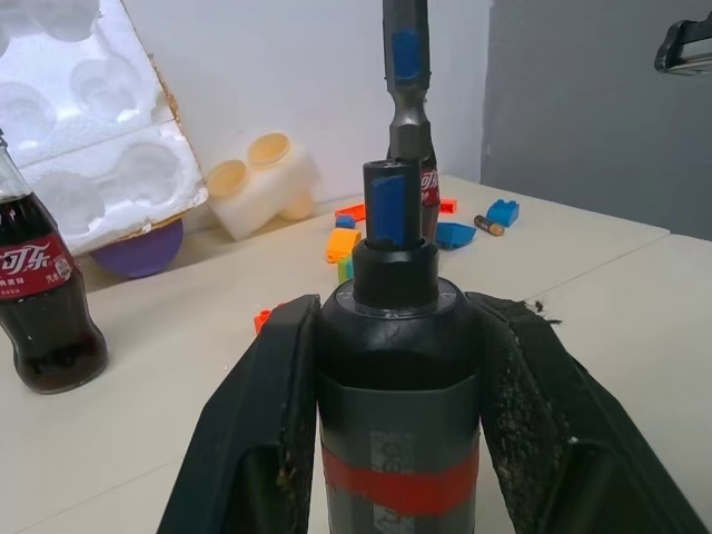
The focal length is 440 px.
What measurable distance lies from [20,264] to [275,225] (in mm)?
348

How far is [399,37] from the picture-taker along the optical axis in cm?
7.9

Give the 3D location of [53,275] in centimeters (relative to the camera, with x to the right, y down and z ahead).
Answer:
(-20.0, 0.4, 28.8)

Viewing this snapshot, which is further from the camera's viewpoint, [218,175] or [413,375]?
[218,175]

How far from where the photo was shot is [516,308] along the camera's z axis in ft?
0.270

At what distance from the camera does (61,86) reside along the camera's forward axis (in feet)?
1.344

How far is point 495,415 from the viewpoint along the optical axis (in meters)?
0.079

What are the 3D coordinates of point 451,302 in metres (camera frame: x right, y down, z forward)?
(0.018, 0.006, 0.085)

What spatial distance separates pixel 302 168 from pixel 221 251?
147mm

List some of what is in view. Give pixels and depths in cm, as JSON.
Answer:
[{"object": "electric screwdriver", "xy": [399, 412], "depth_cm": 7.8}]

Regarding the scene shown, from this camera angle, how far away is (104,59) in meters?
0.421

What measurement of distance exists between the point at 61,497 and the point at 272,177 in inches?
15.88

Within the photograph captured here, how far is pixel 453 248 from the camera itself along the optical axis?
48.5 centimetres

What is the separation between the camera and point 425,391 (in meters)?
0.077

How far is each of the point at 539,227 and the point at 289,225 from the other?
317mm

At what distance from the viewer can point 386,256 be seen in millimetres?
81

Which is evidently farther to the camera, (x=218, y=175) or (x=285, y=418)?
(x=218, y=175)
